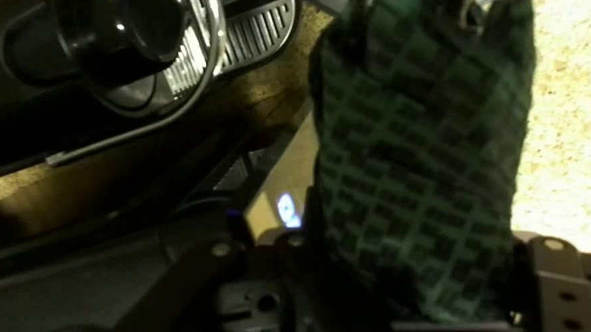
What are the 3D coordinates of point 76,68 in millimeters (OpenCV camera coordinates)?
(-103, -46, 232)

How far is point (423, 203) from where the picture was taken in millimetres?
104

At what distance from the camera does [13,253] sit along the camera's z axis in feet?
0.683

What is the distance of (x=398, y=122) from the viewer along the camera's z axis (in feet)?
0.339

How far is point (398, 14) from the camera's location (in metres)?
0.099

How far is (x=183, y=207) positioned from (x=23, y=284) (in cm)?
6.6

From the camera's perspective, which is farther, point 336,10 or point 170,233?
point 336,10

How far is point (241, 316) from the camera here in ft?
0.380

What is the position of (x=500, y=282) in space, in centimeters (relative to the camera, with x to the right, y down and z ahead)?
(4.4, 2.5, 10.5)

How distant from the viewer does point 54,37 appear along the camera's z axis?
226 mm

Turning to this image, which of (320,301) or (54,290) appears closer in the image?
(320,301)

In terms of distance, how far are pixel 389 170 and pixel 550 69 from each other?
0.370 metres

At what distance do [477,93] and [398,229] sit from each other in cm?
3.2

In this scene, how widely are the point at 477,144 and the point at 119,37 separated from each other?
0.651 feet

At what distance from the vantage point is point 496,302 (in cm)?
9.7

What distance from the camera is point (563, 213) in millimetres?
446

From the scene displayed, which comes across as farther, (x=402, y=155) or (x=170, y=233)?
(x=170, y=233)

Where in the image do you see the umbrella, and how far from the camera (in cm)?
(421, 150), 10.3 cm
